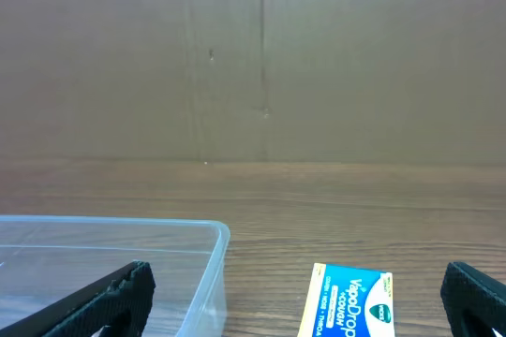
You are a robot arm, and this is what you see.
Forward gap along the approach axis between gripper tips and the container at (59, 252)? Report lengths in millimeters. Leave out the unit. 168
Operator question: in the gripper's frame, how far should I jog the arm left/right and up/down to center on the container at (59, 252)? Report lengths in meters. left 0.238; down 0.134
